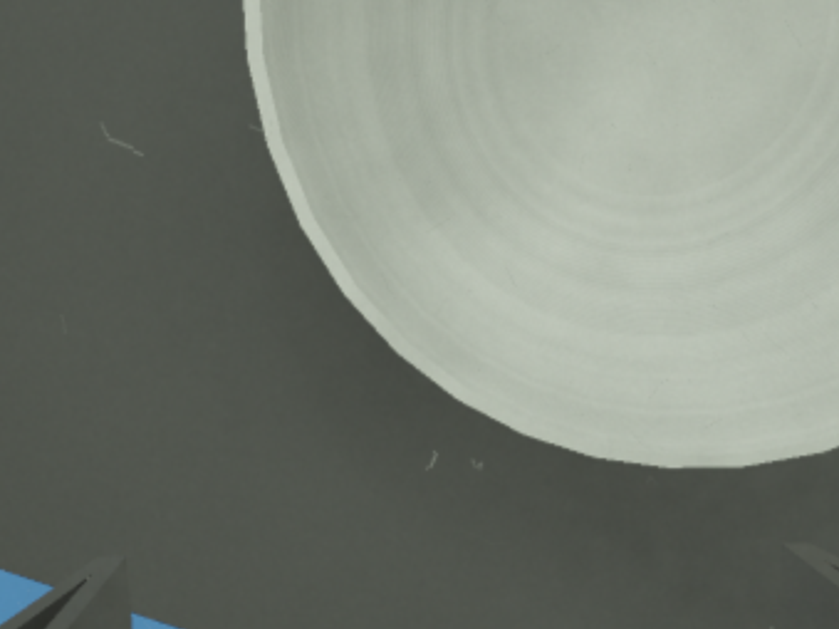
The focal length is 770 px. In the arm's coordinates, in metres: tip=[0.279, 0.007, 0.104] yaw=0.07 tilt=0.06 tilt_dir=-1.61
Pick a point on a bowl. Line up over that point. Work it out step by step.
Bowl: at (716, 70)
Spot straight below the gripper: (424, 395)
Gap right in the picture ≈ 0.071 m
Gap up in the picture ≈ 0.083 m
Picture right, in the arm's axes = (cos(yaw), sin(yaw)) = (cos(0.07), sin(0.07)) = (0.998, 0.070)
Picture up, in the arm's axes = (-sin(yaw), cos(yaw)) = (-0.070, 0.998)
Move = gap right × picture right + gap up × picture up = 0.071 × (0.998, 0.070) + 0.083 × (-0.070, 0.998) = (0.065, 0.088) m
New position = tip + move = (0.279, 0.007) + (0.065, 0.088) = (0.344, 0.095) m
Distance to move = √(0.065² + 0.088²) = 0.109 m
Lined up before moving (within 0.02 m)? 0.109 ≥ 0.02, so no
